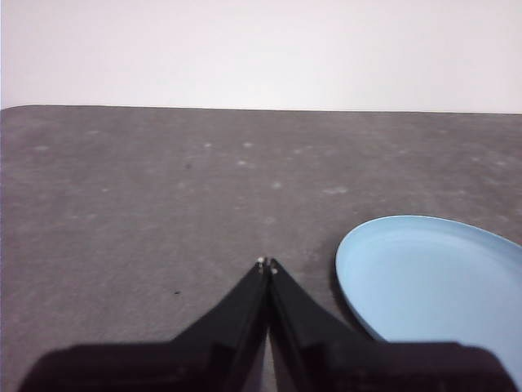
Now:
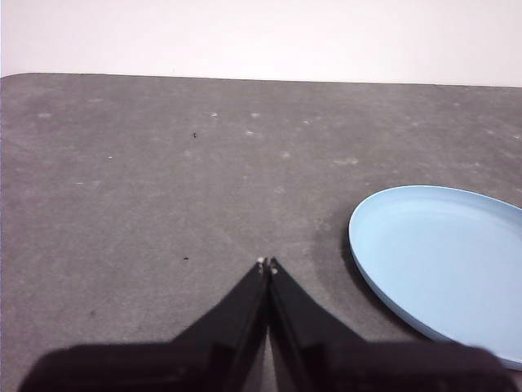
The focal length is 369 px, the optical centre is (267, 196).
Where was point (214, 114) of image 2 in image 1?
[208, 145]
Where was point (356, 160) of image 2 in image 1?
[345, 189]
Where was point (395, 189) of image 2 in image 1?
[383, 219]
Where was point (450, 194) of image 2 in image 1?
[435, 224]
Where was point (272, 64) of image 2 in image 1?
[264, 94]
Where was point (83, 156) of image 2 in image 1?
[78, 189]
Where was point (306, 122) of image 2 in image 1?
[297, 151]
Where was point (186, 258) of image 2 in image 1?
[177, 292]
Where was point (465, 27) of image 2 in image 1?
[449, 57]
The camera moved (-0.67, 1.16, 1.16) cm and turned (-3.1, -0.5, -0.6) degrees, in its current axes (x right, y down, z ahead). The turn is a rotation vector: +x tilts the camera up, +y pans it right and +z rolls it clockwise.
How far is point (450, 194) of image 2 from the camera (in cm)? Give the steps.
Same point in image 1: (435, 224)
Lens distortion: small
With the camera's turn undone = (435, 224) rotated by (3.1, 0.5, 0.6) degrees = (438, 206)
Shift in x = 438 - 450 = -12 px
Pixels from centre = 438 - 267 = 171 px
Depth = (focal length · move right - pixels from centre · move ahead) / shift = (369 · (-0.67) - 171 · 1.16) / (-12) = (-247.23 - 198.36) / (-12) = -445.59 / (-12) = 37.1 cm
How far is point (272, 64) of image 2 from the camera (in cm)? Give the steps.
Same point in image 1: (264, 94)
Lens distortion: small
With the camera's turn undone = (264, 94) rotated by (3.1, 0.5, 0.6) degrees = (268, 72)
Shift in y = 72 - 64 = 8 px, too small to triangulate
Estimated depth ≈ 73.6 cm
